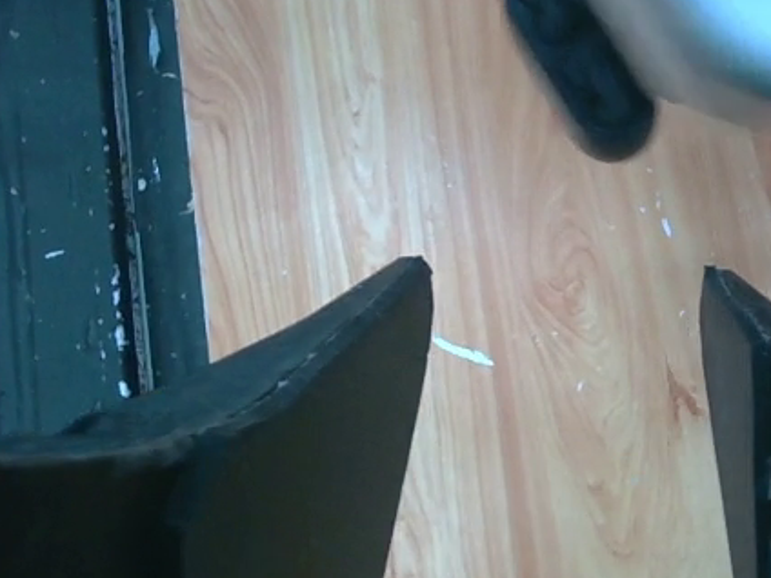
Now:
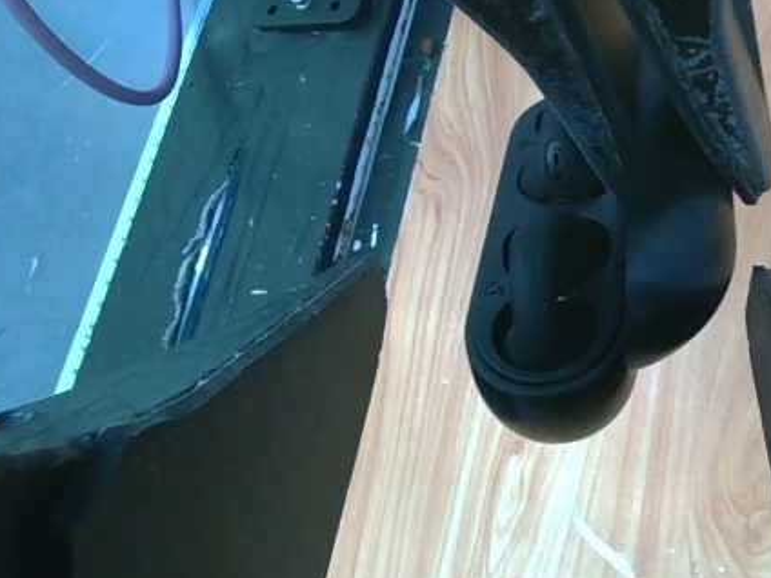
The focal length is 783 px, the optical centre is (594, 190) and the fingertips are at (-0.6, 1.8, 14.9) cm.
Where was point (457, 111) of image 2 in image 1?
[208, 34]
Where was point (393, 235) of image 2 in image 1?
[183, 164]
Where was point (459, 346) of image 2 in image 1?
[287, 240]
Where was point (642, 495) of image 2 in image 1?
[481, 304]
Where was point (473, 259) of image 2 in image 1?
[274, 165]
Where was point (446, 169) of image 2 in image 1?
[218, 91]
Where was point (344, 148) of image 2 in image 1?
[96, 94]
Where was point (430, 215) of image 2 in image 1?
[216, 136]
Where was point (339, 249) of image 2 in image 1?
[125, 192]
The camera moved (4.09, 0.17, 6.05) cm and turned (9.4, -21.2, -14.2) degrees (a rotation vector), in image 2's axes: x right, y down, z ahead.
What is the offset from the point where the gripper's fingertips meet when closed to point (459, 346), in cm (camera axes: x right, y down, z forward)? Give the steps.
Match in image 1: (287, 240)
Lens distortion: small
Corrected for the turn = (287, 240) rotated by (-9.4, 21.2, 14.2) degrees = (568, 325)
Parallax in x = 568 - 459 = 109 px
Pixels from centre = 568 - 594 = -26 px
Depth = (focal length × move right - pixels from centre × move ahead) / parallax = (783 × 4.09 - (-26) × 6.05) / 109 = (3202.47 - (-157.3)) / 109 = 3359.77 / 109 = 30.8 cm
Right of the camera = (x - centre x) × depth / focal length = (459 - 594) × 30.8 / 783 = -5.3 cm
Down from the camera = (y - centre y) × depth / focal length = (346 - 190) × 30.8 / 783 = 6.1 cm
Offset = (right, down, depth) - fingertips = (-5.3, 6.1, 30.8) - (-0.6, 1.8, 14.9) = (-4.7, 4.3, 15.9) cm
Is that point where the fingertips would close? no
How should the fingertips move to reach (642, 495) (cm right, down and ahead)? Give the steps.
Match in image 1: (481, 304)
Lens distortion: small
Corrected for the turn = (481, 304) rotated by (-9.4, 21.2, 14.2) degrees = (731, 445)
Parallax in x = 731 - 642 = 89 px
Pixels from centre = 731 - 594 = 137 px
Depth = (focal length × move right - pixels from centre × move ahead) / parallax = (783 × 4.09 - 137 × 6.05) / 89 = (3202.47 - 828.85) / 89 = 2373.62 / 89 = 26.7 cm
Right of the camera = (x - centre x) × depth / focal length = (642 - 594) × 26.7 / 783 = 1.6 cm
Down from the camera = (y - centre y) × depth / focal length = (495 - 190) × 26.7 / 783 = 10.4 cm
Offset = (right, down, depth) - fingertips = (1.6, 10.4, 26.7) - (-0.6, 1.8, 14.9) = (2.2, 8.6, 11.8) cm
Is that point where the fingertips would close? no
